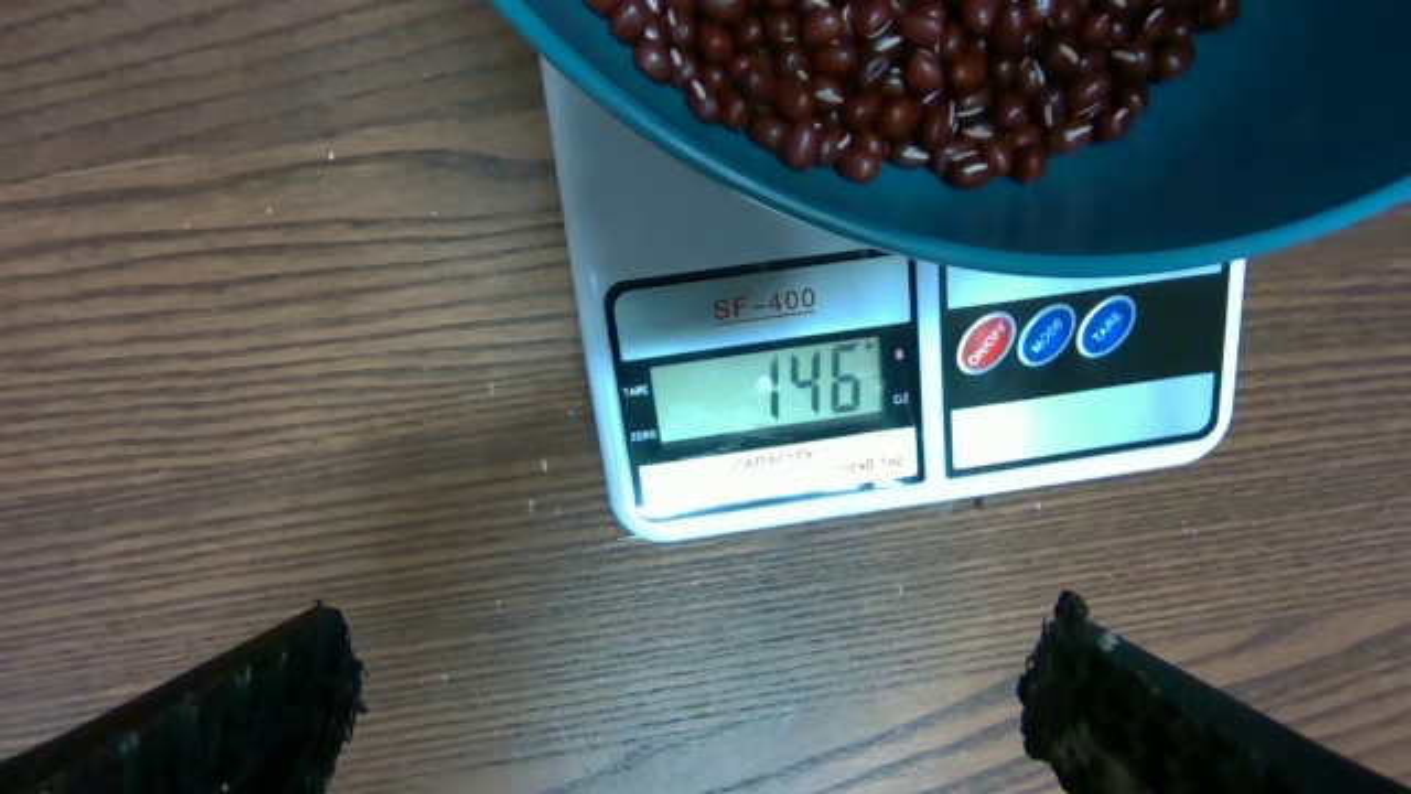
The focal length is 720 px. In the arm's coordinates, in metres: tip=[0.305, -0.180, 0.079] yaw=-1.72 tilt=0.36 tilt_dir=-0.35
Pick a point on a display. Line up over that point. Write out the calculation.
Display: at (805, 384)
Going straight down, the gripper lands at: (679, 511)
Error right in the picture ≈ 0.029 m
Error up in the picture ≈ 0.031 m
Picture right, in the arm's axes = (cos(yaw), sin(yaw)) = (cos(-1.72), sin(-1.72)) = (-0.149, -0.989)
Picture up, in the arm's axes = (-sin(yaw), cos(yaw)) = (0.989, -0.149)
Move = error right × picture right + error up × picture up = 0.029 × (-0.149, -0.989) + 0.031 × (0.989, -0.149) = (0.026, -0.033) m
Target = tip + move = (0.305, -0.180) + (0.026, -0.033) = (0.331, -0.213) m
Distance to move = √(0.026² + (-0.033)²) = 0.042 m
Already lined up (within 0.02 m)? 0.042 ≥ 0.02, so no
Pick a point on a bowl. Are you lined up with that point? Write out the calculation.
Bowl: at (1262, 157)
Going straight down, the gripper lands at: (679, 511)
Error right in the picture ≈ 0.079 m
Error up in the picture ≈ 0.068 m
Picture right, in the arm's axes = (cos(yaw), sin(yaw)) = (cos(-1.72), sin(-1.72)) = (-0.149, -0.989)
Picture up, in the arm's axes = (-sin(yaw), cos(yaw)) = (0.989, -0.149)
Move = error right × picture right + error up × picture up = 0.079 × (-0.149, -0.989) + 0.068 × (0.989, -0.149) = (0.055, -0.088) m
Target = tip + move = (0.305, -0.180) + (0.055, -0.088) = (0.360, -0.268) m
Distance to move = √(0.055² + (-0.088)²) = 0.104 m
Lined up (within 0.02 m)? 0.104 ≥ 0.02, so no
